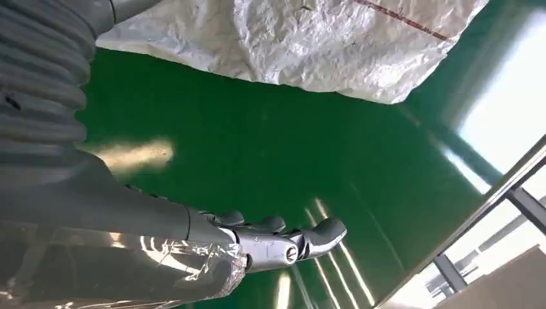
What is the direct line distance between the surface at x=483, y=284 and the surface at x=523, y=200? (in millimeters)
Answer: Straight line: 795 millimeters.
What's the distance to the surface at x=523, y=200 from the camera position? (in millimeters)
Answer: Maybe 2294 millimeters.
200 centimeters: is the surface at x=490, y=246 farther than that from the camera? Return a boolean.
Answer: true
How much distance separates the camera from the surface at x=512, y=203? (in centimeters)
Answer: That's 238.1 centimeters.
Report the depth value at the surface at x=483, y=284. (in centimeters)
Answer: 237.8 centimeters, roughly.
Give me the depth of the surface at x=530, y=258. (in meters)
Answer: I'd say 2.049 meters.
